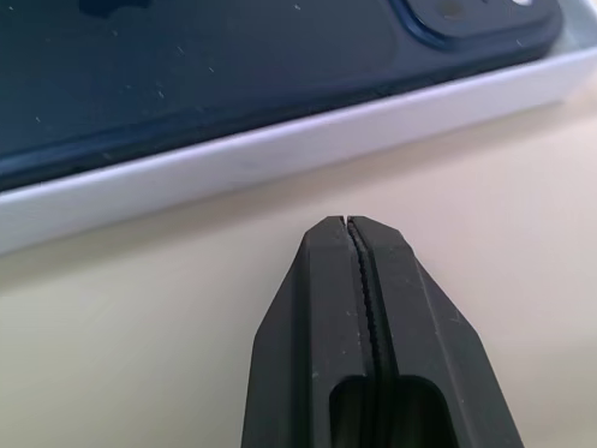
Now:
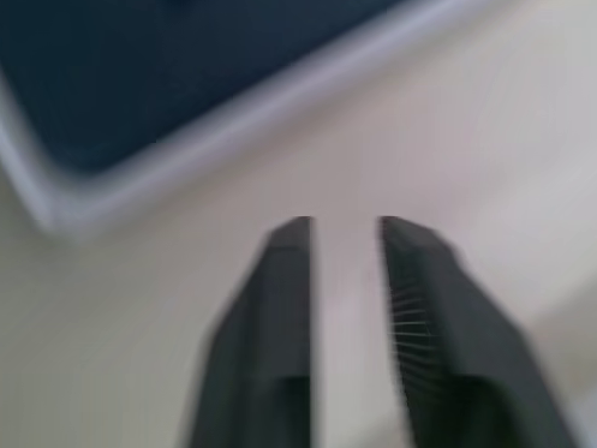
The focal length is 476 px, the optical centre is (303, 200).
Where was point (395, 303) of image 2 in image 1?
on the gripper
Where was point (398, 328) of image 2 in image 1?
on the gripper
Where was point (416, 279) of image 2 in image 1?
on the gripper
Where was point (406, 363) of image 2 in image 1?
on the gripper
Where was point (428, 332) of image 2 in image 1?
on the gripper
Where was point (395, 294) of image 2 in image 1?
on the gripper
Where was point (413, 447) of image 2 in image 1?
on the gripper
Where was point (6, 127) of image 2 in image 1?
out of view
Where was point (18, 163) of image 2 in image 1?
out of view
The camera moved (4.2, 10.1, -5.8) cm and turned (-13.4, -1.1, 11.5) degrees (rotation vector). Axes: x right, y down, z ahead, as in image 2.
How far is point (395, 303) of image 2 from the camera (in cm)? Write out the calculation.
Same point in image 1: it moves with the camera, so can't triangulate
Depth ≈ 7.8 cm
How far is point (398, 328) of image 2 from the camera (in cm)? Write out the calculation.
Same point in image 1: it moves with the camera, so can't triangulate
Depth ≈ 7.5 cm
